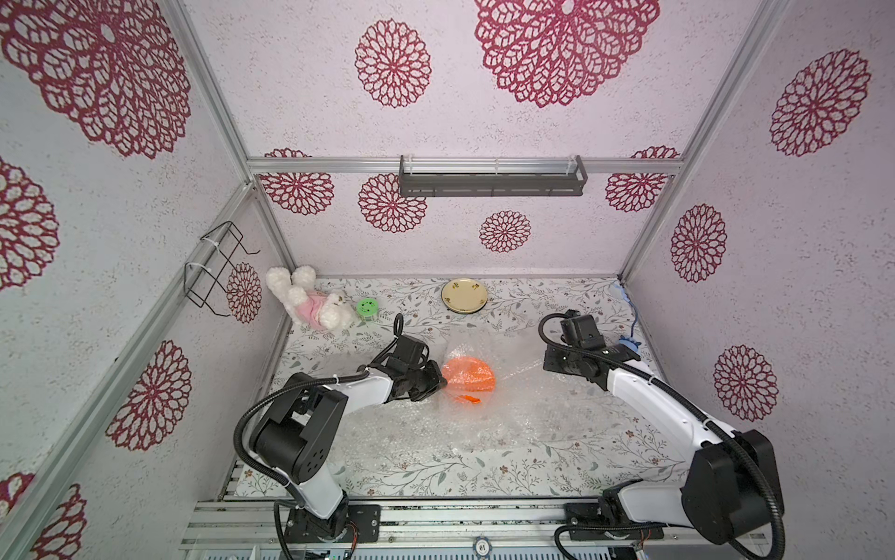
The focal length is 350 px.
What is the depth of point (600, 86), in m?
0.81
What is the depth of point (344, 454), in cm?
84.7
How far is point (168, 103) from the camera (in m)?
0.70
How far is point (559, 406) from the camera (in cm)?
92.1
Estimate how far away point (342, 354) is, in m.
1.04
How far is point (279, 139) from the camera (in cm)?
90.0
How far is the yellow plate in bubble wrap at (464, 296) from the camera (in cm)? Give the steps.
Physical size ≈ 16.3 cm
Edge pixels: (439, 296), (488, 296)
Size in pixels = 488 − 439 = 49 px
Depth = focal length × physical size / size in pixels = 350 × 16.3 / 49 = 116.4 cm
